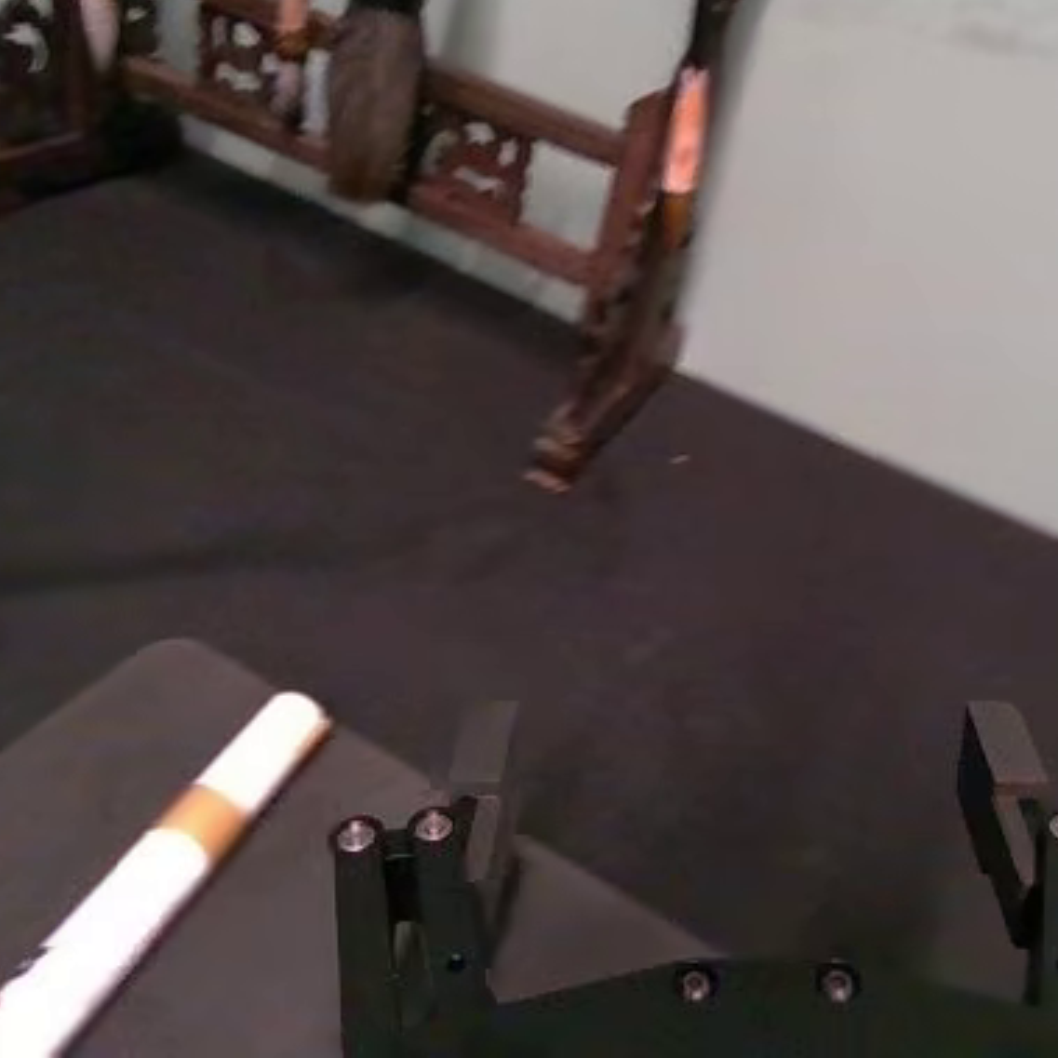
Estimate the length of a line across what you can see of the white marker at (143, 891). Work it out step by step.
Real size ≈ 1.6 cm
Opposite edges: (116, 866), (173, 919)
Apparent size = √((173 − 116)² + (919 − 866)²) = 78 px
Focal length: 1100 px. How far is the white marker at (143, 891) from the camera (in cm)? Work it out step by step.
Distance from the camera = focal length × real size ÷ apparent size = 1100 × 1.6 ÷ 78 = 22.6 cm
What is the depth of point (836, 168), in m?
0.383
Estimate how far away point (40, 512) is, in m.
0.306
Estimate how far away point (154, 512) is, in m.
0.316
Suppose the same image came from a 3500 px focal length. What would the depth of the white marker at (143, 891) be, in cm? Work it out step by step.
Distance from the camera = focal length × real size ÷ apparent size = 3500 × 1.6 ÷ 78 = 71.8 cm
